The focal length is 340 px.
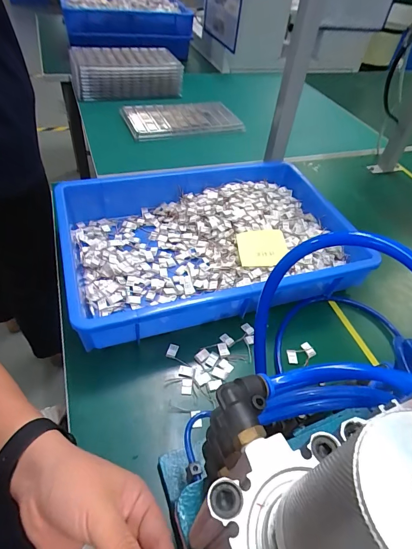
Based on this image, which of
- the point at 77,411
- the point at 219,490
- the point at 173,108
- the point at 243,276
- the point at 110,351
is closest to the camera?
the point at 219,490

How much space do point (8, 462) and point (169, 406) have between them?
6.59 inches

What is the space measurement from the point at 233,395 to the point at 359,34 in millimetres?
1599

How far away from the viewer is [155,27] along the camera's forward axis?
113.1cm

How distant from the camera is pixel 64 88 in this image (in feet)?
3.653

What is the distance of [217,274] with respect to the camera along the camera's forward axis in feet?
1.730

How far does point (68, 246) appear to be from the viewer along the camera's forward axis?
46.8 cm

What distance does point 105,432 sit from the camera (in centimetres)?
37.8

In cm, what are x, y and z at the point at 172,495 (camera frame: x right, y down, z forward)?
(-3.2, 21.1, 32.6)

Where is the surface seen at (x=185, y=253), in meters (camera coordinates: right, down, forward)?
(-0.033, -0.036, 0.566)

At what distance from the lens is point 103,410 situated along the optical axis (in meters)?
0.394

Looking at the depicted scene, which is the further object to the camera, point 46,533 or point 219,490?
point 46,533

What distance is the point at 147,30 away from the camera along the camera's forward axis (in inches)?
46.12

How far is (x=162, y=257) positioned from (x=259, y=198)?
21.2 cm

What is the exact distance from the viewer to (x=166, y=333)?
0.467 m

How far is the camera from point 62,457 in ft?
0.930

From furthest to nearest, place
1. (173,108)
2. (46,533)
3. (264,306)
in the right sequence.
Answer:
(173,108) → (46,533) → (264,306)

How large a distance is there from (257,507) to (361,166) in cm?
90.8

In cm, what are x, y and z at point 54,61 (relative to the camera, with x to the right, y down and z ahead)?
(-54.8, -77.1, 123.9)

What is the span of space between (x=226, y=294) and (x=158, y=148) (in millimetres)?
602

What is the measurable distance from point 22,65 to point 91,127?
29.9 centimetres

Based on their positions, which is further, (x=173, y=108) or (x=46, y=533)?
(x=173, y=108)
